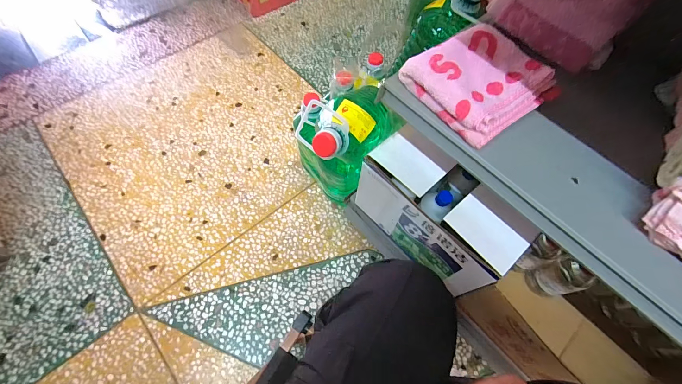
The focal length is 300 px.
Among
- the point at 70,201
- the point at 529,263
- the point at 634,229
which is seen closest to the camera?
the point at 634,229

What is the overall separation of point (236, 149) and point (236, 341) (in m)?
0.59

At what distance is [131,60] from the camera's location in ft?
3.92

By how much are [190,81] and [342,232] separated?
0.83 meters

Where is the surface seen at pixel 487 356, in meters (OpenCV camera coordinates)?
(0.335, 0.378, 0.691)

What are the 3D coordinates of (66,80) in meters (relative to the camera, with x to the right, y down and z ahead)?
(-1.031, -0.419, 1.135)

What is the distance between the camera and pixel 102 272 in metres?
0.82

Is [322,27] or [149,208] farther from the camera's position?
[322,27]

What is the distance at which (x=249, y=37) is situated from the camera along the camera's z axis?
127.9 cm

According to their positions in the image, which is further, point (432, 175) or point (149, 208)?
point (149, 208)

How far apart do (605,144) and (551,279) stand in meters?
0.28

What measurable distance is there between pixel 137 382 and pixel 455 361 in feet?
2.55

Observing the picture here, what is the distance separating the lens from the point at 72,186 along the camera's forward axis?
0.94 metres

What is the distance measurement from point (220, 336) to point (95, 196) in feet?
1.93

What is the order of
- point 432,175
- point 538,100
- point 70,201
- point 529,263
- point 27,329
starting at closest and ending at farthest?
point 538,100
point 432,175
point 529,263
point 27,329
point 70,201

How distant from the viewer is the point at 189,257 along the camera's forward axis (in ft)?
2.79

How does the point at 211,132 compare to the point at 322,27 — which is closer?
the point at 211,132

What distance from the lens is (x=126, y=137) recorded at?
1.03 metres

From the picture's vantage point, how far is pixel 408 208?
22.70 inches

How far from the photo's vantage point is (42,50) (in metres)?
1.23

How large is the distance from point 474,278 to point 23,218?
3.973 ft

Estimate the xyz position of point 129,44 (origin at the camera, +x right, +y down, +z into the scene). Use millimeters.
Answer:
(-865, -602, 1231)

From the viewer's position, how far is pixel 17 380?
27.69 inches
